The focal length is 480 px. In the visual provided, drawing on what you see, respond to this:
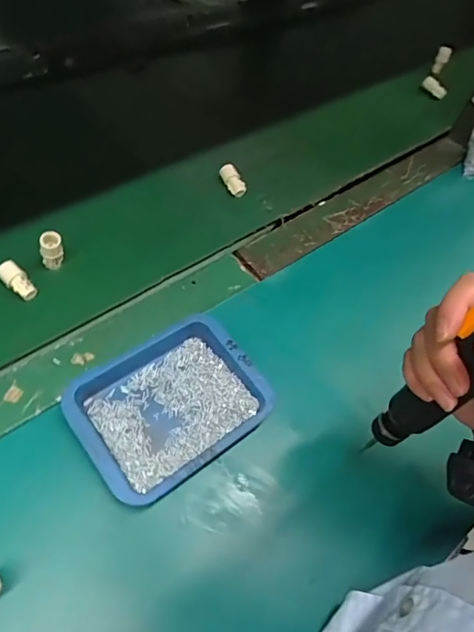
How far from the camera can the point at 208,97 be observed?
105.4cm

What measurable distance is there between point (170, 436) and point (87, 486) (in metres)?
0.082

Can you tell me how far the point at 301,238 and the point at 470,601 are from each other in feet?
1.302

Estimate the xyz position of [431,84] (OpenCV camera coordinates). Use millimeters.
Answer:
(325, -388, 799)

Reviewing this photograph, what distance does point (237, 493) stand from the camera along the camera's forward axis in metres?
0.403

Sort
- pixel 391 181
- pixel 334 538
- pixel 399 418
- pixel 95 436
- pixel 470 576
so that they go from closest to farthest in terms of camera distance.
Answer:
pixel 470 576, pixel 399 418, pixel 95 436, pixel 334 538, pixel 391 181

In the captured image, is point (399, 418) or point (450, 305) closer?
point (450, 305)

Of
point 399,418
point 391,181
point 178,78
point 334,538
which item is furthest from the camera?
point 178,78

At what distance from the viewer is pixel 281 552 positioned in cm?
43.1

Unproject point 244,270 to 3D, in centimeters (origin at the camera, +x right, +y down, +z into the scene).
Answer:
(0.9, -5.0, 52.9)

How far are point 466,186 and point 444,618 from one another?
60.4cm

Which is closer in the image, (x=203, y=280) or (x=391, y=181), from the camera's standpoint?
(x=203, y=280)

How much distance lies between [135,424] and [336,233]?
1.080ft

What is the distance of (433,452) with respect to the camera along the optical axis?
0.434 metres

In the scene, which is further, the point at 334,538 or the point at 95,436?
the point at 334,538

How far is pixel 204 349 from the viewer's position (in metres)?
0.458

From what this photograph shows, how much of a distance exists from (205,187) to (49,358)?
28.6 centimetres

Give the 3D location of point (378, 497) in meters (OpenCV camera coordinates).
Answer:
(0.129, 0.166, 0.438)

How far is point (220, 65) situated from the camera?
934 mm

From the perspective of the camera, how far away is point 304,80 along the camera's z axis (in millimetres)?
1005

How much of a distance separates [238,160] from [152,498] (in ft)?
1.500

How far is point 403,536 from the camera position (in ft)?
1.390

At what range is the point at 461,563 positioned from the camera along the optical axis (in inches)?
11.36
